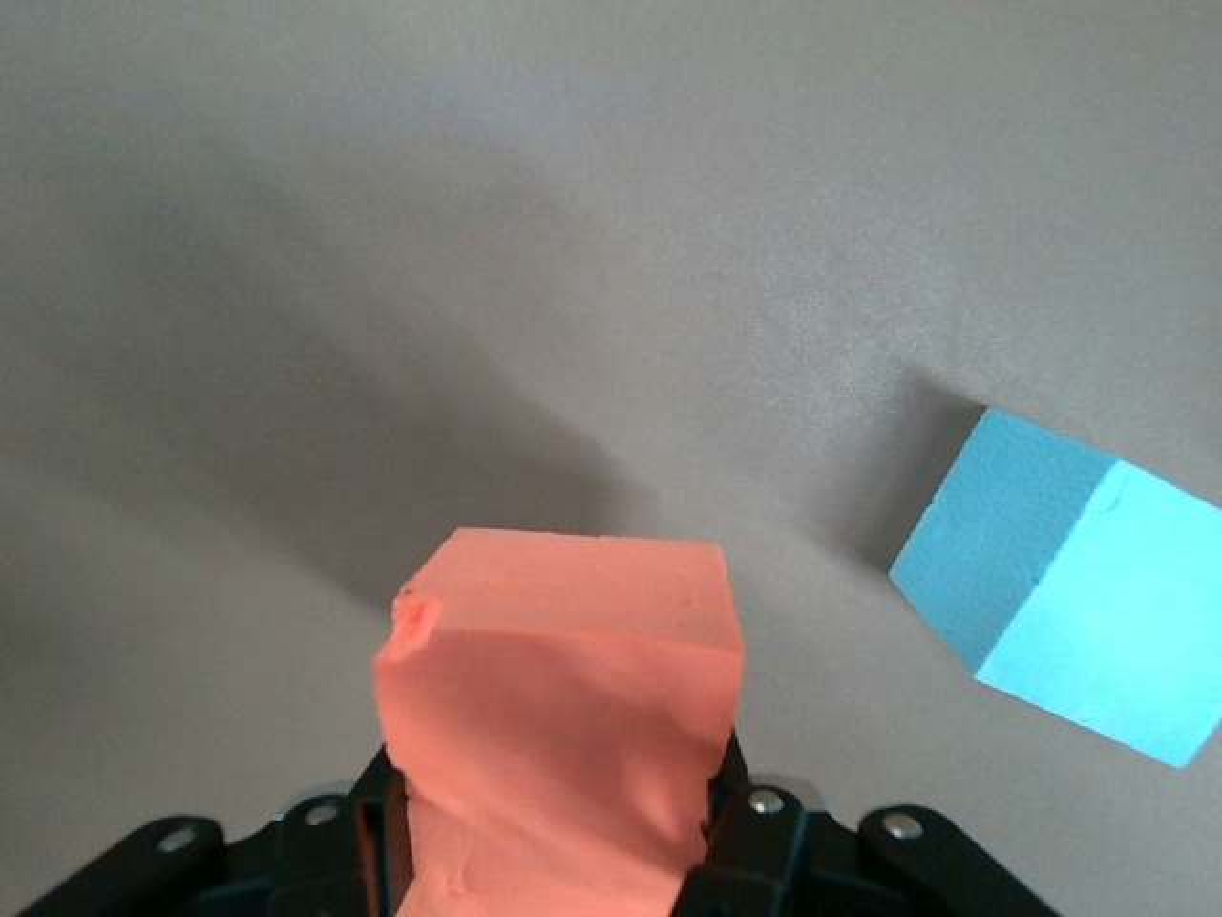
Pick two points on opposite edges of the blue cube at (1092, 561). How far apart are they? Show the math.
Physical size ≈ 5.9 cm
Opposite edges: (1031, 702), (1135, 466)
Size in the image = sqrt((1135 - 1031)^2 + (702 - 466)^2) = 258 px
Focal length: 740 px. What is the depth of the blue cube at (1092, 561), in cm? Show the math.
Distance from the camera = focal length * physical size / size in the image = 740 * 5.9 / 258 = 16.9 cm
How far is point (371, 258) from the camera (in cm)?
20.2
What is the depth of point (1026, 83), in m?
0.191
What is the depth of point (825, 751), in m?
0.242
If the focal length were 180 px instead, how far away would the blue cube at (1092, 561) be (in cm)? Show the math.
Distance from the camera = focal length * physical size / size in the image = 180 * 5.9 / 258 = 4.1 cm
